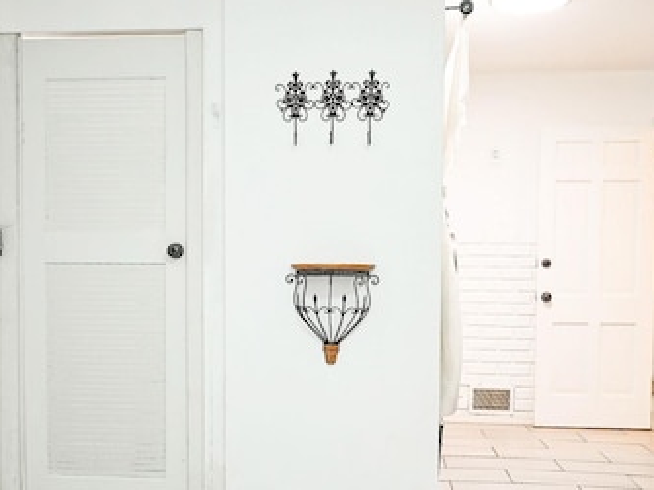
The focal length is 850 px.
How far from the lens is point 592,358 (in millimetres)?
5910

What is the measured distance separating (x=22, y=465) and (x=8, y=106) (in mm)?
1615

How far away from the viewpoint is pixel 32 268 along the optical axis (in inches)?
148

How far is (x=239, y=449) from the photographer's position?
11.8ft

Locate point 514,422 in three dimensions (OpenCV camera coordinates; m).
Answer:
(1.31, 1.25, 5.98)

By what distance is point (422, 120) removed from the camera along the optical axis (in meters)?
3.59

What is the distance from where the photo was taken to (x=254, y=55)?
3.64 meters

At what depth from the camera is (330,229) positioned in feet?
11.8

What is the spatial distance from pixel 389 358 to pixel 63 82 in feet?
6.16

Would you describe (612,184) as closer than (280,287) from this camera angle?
No

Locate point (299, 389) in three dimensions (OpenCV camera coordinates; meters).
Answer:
(-0.12, 0.62, 3.59)

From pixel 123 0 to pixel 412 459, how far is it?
7.67 ft

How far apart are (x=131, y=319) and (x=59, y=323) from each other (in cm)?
33

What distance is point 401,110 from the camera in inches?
142

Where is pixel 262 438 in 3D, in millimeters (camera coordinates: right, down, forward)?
(-276, 829, 3591)

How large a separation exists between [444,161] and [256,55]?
0.90 m

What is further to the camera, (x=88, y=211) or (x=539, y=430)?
(x=539, y=430)

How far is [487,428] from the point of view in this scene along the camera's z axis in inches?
230

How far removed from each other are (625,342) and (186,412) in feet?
11.3

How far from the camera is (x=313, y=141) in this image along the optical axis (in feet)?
11.9
